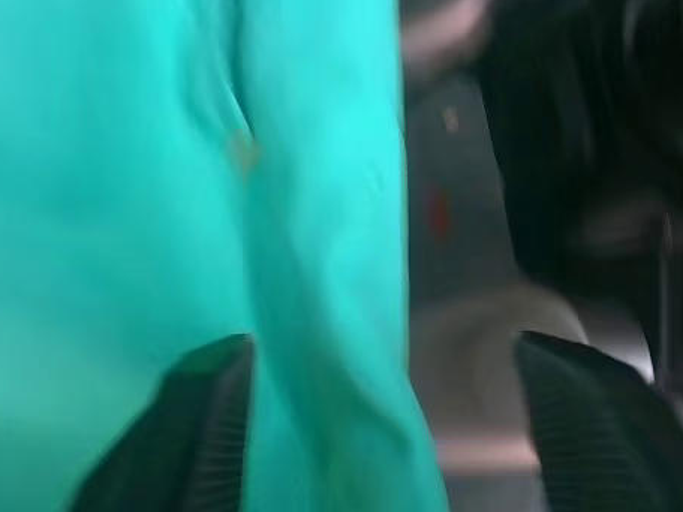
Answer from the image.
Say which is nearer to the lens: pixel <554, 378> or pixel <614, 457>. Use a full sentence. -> Weighing pixel <554, 378> against pixel <614, 457> for camera distance, the nearer is pixel <614, 457>.
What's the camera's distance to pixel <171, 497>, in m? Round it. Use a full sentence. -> The camera is separated from pixel <171, 497> by 0.06 m.
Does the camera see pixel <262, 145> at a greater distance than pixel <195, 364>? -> yes
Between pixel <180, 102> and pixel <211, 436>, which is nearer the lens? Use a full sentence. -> Between pixel <211, 436> and pixel <180, 102>, the one closer to the camera is pixel <211, 436>.
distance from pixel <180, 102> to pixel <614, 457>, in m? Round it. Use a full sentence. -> The distance of pixel <180, 102> from pixel <614, 457> is about 0.10 m.
